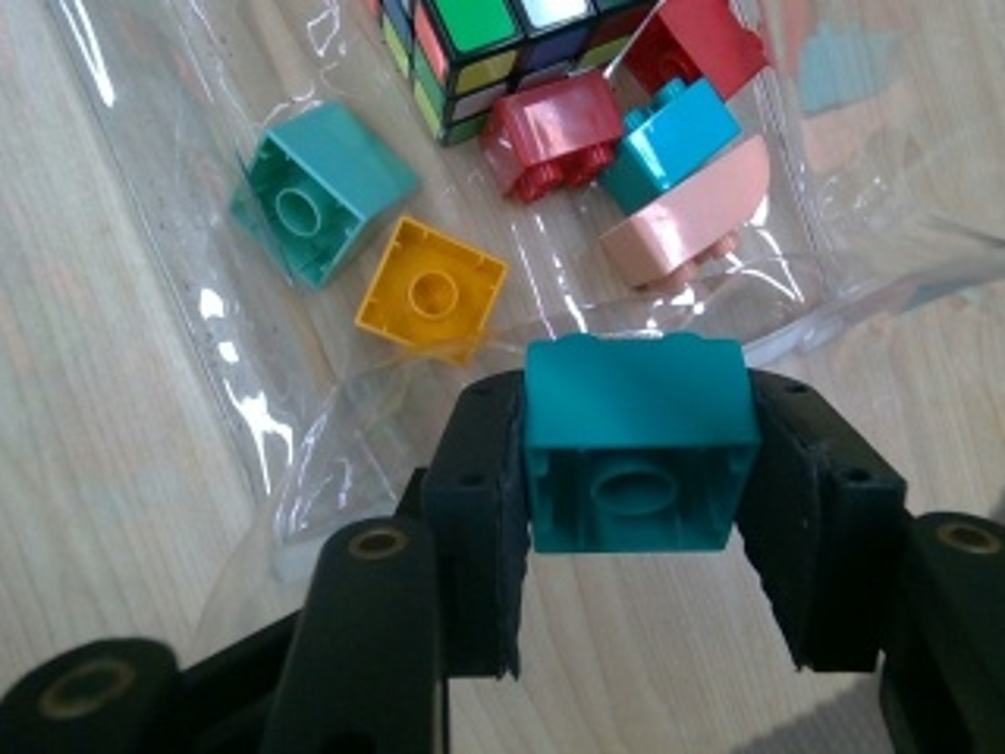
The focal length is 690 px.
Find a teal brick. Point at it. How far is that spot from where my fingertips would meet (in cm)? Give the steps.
Where the fingertips would meet: at (631, 417), depth ≈ 11.2 cm
Teal brick: at (635, 441), depth ≈ 9.0 cm
Ahead = object depth − fingertip depth = 9.0 − 11.2 = -2.2 cm
Right of the fingertips ≈ -0.1 cm
Down from the fingertips ≈ 0.2 cm
Total distance = √(ahead² + right² + down²) = √((-2.2)² + (-0.1)² + 0.2²) = 2.2 cm
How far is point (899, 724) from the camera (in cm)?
6.9
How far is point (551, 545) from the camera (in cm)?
10.1
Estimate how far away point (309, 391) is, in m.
0.198
